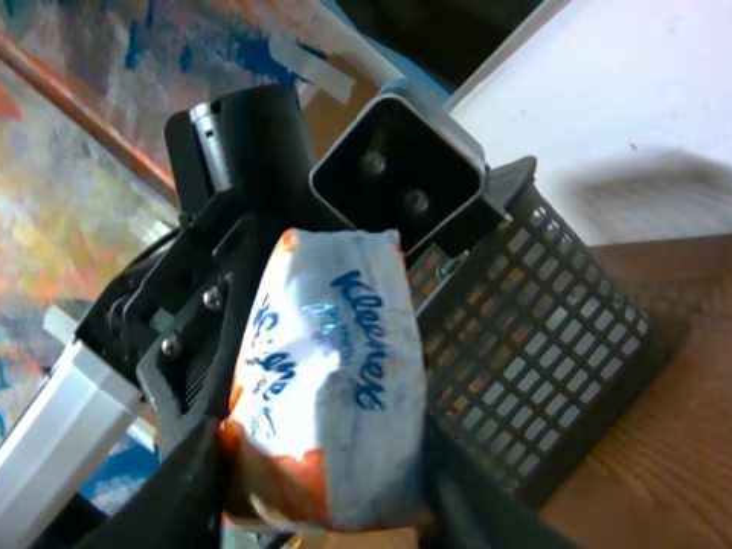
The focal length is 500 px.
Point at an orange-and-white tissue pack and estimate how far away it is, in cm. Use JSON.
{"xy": [324, 426], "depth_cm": 7.2}
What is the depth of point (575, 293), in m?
0.545
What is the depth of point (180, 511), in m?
0.063
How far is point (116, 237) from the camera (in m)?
0.949
